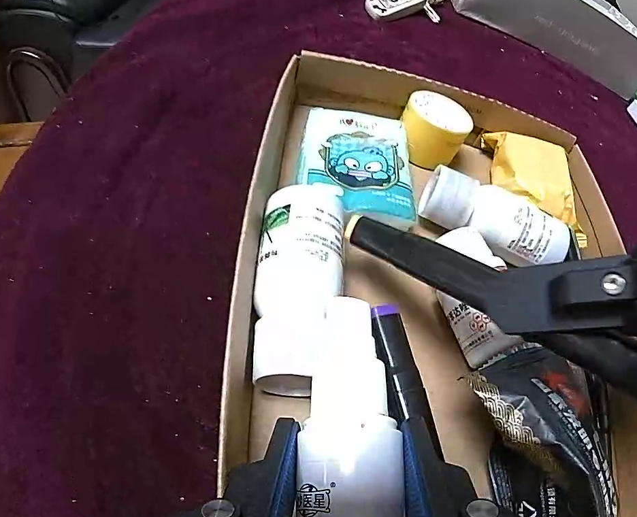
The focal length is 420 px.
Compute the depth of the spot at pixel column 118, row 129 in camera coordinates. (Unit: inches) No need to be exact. Its depth is about 8 in.
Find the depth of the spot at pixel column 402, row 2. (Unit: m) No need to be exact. Looks like 0.36 m.
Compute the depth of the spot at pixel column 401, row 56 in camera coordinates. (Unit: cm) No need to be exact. The depth is 32 cm.
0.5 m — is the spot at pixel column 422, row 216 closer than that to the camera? Yes
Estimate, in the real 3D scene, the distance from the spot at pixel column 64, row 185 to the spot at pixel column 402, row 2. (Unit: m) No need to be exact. It's about 0.36 m.
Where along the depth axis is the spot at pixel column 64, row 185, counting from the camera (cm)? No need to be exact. I'd say 18 cm.
